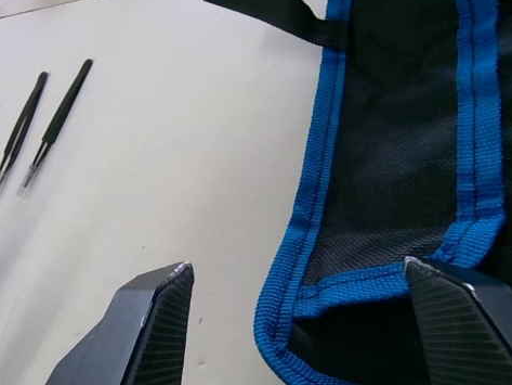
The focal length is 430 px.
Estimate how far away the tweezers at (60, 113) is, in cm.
32.8
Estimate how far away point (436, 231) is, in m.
0.12
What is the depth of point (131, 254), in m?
0.21
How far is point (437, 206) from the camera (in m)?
0.13
